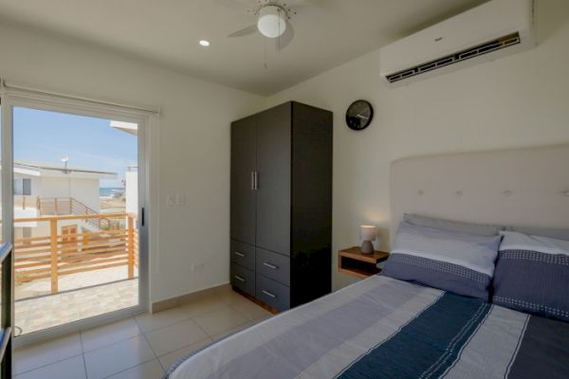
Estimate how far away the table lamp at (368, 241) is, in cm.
231.1
